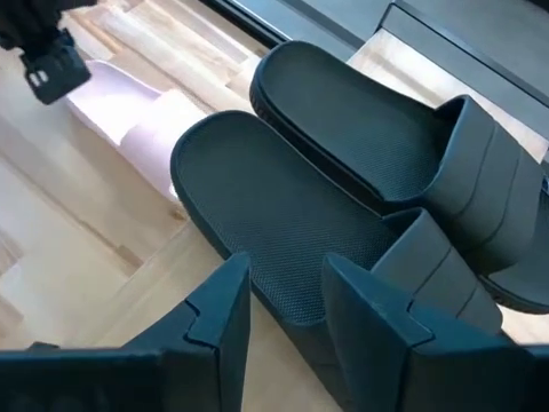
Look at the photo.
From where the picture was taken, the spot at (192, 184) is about 10 inches away.
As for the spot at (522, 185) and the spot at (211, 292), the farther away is the spot at (522, 185).
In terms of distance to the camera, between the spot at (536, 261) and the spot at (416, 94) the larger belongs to the spot at (416, 94).
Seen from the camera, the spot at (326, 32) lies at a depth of 72 inches.
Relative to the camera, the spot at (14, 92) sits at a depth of 17 inches.
